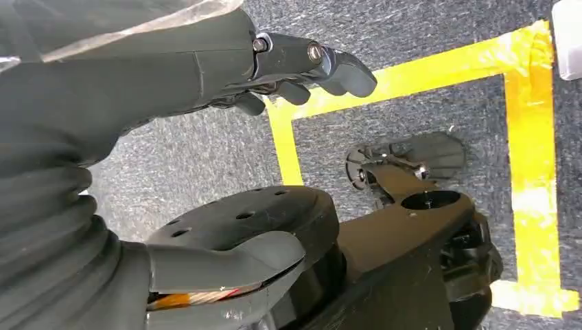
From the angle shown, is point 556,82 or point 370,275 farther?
point 556,82

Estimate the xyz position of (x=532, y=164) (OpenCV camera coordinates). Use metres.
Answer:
(0.410, -0.003, 0.503)

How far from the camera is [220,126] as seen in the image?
0.837 meters

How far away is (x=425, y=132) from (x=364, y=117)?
12.5 centimetres

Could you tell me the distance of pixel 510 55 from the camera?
484mm

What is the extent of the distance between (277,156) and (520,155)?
0.509m

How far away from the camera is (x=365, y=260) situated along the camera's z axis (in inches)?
6.45

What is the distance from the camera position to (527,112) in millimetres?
490

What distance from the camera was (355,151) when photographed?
65.2cm

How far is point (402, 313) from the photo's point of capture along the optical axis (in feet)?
0.513

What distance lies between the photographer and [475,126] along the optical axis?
532mm

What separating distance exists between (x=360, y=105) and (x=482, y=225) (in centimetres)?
44.9

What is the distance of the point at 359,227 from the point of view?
219 millimetres

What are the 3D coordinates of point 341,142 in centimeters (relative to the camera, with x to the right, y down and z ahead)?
(10.3, -5.4, 66.8)

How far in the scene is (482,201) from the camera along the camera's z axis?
554 mm

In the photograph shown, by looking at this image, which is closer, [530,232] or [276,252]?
[276,252]

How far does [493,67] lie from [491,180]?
201 mm

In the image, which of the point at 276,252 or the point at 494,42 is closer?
the point at 276,252

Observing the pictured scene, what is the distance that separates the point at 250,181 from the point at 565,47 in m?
0.698

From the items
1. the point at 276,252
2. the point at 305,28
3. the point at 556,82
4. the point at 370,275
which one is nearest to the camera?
the point at 276,252

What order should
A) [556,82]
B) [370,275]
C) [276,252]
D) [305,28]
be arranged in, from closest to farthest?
[276,252] < [370,275] < [556,82] < [305,28]

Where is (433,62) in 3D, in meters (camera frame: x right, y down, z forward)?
(0.254, -0.193, 0.541)

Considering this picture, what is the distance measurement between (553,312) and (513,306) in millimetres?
59
